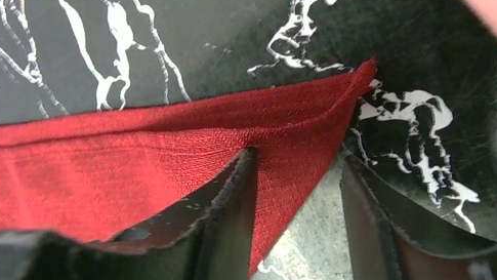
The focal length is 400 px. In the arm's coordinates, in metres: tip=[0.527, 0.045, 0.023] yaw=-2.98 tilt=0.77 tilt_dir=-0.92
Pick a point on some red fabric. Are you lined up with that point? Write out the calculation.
Red fabric: pixel (83, 176)
Where the gripper would land if lowered vertically: (301, 159)
Error right in the picture ≈ -0.131 m
Error up in the picture ≈ -0.028 m
Picture right, in the arm's axes = (cos(yaw), sin(yaw)) = (cos(-2.98), sin(-2.98)) = (-0.987, -0.161)
Picture up, in the arm's axes = (-sin(yaw), cos(yaw)) = (0.161, -0.987)
Move = error right × picture right + error up × picture up = -0.131 × (-0.987, -0.161) + (-0.028) × (0.161, -0.987) = (0.125, 0.049) m
Target = tip + move = (0.527, 0.045) + (0.125, 0.049) = (0.652, 0.094) m
Length of the move = √(0.125² + 0.049²) = 0.134 m
Lined up (within 0.02 m)? 0.134 ≥ 0.02, so no
